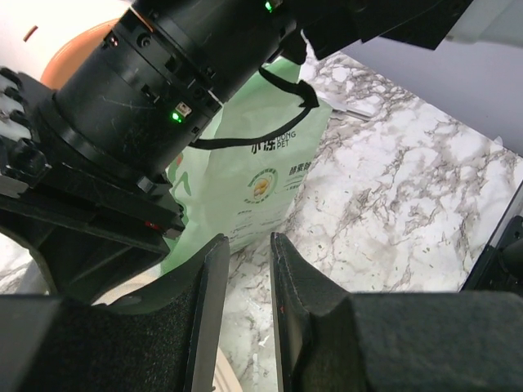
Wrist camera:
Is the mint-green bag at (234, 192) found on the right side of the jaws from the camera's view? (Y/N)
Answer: N
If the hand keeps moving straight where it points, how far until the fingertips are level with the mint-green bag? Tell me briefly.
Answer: 13.7 cm or so.
